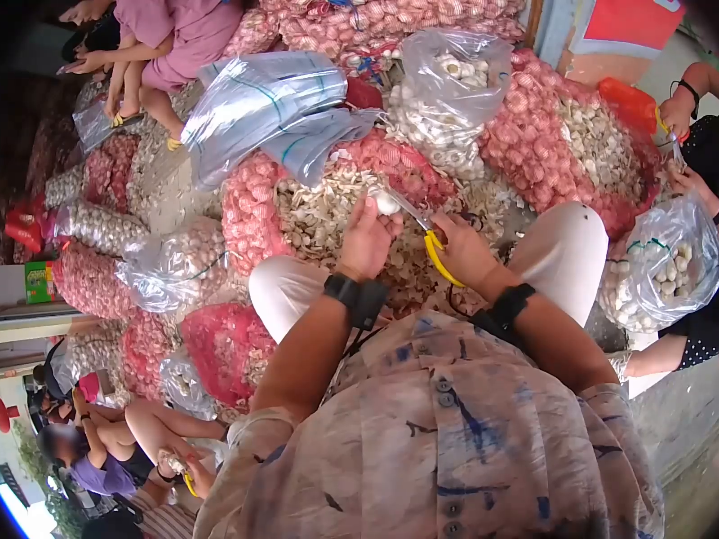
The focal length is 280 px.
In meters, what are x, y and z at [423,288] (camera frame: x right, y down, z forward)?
(0.178, 0.053, 0.759)

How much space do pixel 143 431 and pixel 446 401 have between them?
1.004 meters

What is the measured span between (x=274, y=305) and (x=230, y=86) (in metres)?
0.750

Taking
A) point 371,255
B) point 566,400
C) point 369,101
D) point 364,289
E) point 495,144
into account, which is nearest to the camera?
point 566,400

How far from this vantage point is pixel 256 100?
0.786 meters

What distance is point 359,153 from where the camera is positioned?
71.8cm

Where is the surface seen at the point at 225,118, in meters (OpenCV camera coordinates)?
(-0.493, -0.564, 0.826)

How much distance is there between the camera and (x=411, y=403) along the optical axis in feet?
0.619

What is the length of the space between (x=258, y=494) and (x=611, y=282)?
2.703ft

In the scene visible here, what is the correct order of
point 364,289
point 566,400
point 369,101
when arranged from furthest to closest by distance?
point 369,101, point 364,289, point 566,400

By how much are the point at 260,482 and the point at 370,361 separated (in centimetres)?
19.4

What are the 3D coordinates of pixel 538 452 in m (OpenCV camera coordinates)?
(0.119, 0.121, 0.126)

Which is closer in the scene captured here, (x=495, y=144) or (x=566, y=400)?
(x=566, y=400)

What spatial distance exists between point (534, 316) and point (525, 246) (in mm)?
158

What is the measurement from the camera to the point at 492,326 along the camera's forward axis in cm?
35.8

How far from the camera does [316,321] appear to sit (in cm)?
37.7

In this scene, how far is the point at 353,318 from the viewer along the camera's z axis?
387 millimetres

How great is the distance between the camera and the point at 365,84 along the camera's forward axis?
825 mm

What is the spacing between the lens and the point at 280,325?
47.0cm

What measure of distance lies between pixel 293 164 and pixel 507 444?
0.646 metres

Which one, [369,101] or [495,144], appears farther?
[369,101]

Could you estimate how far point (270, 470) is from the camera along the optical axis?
0.167 meters
